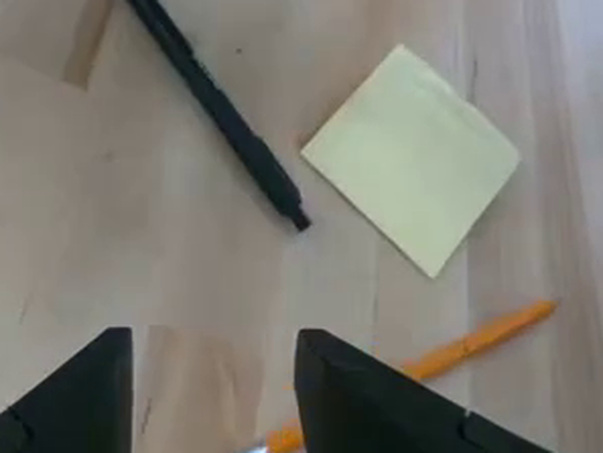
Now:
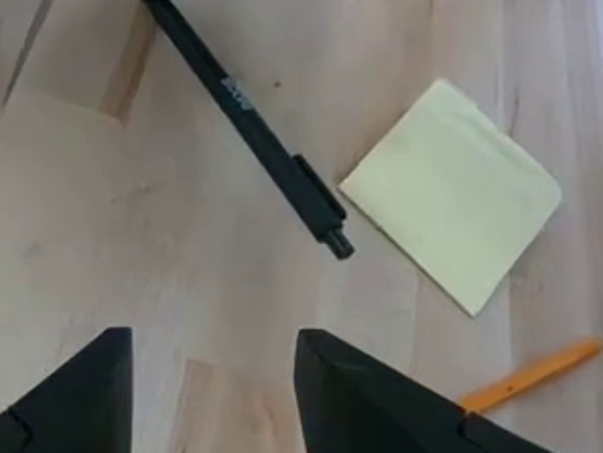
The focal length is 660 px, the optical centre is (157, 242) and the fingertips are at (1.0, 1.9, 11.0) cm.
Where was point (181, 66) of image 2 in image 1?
[141, 32]
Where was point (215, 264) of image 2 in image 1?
[177, 231]
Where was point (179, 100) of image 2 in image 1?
[139, 67]
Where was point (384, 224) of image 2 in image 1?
[345, 189]
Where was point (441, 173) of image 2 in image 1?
[401, 139]
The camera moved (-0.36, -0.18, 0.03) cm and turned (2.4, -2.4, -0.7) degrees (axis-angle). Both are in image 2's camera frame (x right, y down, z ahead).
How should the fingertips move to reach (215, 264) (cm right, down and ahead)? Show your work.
In image 1: (177, 231)
Lens distortion: small
Without the rotation = (177, 231) rotated by (-2.4, 2.4, 0.7) degrees = (205, 259)
Shift in x = 205 - 215 = -10 px
Pixels from centre = 205 - 157 = 48 px
Depth = (focal length * move right - pixels from centre * move ahead) / shift = (660 * (-0.36) - 48 * 0.03) / (-10) = (-237.6 - 1.44) / (-10) = -239.04 / (-10) = 23.9 cm
Right of the camera = (x - centre x) * depth / focal length = (215 - 157) * 23.9 / 660 = 2.1 cm
Down from the camera = (y - centre y) * depth / focal length = (264 - 242) * 23.9 / 660 = 0.8 cm
Offset = (right, down, depth) - fingertips = (2.1, 0.8, 23.9) - (1.0, 1.9, 11.0) = (1.1, -1.1, 12.9) cm
Is that point where the fingertips would close? no
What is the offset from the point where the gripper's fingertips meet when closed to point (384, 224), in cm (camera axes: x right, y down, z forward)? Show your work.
In image 1: (345, 189)
Lens distortion: small
Without the rotation = (345, 189) rotated by (-2.4, 2.4, 0.7) degrees = (375, 219)
Shift in x = 375 - 384 = -9 px, too small to triangulate
Estimated depth ~ 26.9 cm
Right of the camera = (x - centre x) * depth / focal length = (384 - 157) * 26.9 / 660 = 9.3 cm
Down from the camera = (y - centre y) * depth / focal length = (224 - 242) * 26.9 / 660 = -0.7 cm
Offset = (right, down, depth) - fingertips = (9.3, -0.7, 26.9) - (1.0, 1.9, 11.0) = (8.3, -2.6, 15.9) cm
Is that point where the fingertips would close? no
